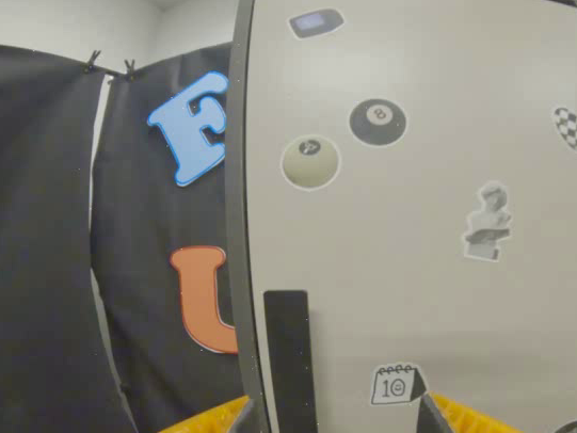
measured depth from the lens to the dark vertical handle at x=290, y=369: 24.0 cm.
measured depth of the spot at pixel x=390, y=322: 22.6 cm.
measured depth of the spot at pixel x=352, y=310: 23.4 cm.
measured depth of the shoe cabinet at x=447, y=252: 22.2 cm.
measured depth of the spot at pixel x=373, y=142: 24.6 cm.
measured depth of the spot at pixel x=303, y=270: 24.7 cm.
